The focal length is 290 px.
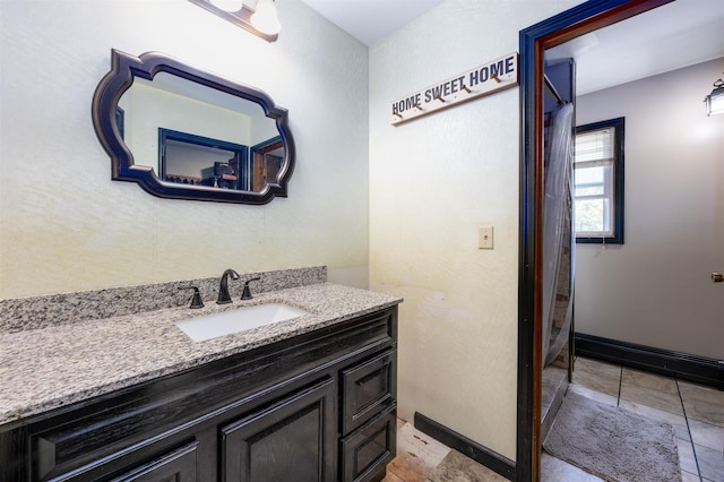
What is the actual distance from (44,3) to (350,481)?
2.06m

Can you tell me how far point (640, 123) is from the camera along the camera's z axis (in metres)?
2.53

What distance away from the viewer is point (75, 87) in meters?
1.03

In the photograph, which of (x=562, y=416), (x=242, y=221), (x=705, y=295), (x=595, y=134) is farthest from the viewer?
(x=595, y=134)

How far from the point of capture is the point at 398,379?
6.48ft

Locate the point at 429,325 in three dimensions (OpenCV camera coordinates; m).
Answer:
(0.41, 0.51, 1.77)

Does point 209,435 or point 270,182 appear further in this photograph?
point 270,182

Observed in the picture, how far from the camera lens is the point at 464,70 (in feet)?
5.15

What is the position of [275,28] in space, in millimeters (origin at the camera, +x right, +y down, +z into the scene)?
(-425, -1042, 1427)

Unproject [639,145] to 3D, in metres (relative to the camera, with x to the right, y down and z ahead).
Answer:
(2.42, -0.83, 2.53)

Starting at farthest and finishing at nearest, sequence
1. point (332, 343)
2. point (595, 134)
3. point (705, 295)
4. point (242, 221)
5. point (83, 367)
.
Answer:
point (595, 134) → point (705, 295) → point (242, 221) → point (332, 343) → point (83, 367)

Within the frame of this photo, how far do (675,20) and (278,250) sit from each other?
2765mm

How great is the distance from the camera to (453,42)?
5.31 ft

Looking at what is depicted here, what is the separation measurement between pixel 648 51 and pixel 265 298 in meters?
3.10

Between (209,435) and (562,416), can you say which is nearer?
(209,435)

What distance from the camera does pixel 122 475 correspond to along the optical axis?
2.19 feet

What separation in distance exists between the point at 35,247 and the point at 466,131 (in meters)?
1.88

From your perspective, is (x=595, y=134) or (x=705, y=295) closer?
(x=705, y=295)

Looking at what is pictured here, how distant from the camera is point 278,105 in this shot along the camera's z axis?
5.20 feet

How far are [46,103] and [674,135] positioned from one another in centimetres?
390

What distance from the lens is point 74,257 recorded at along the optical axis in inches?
41.1

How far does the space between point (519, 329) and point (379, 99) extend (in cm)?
166

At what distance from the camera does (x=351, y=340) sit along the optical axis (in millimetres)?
1190
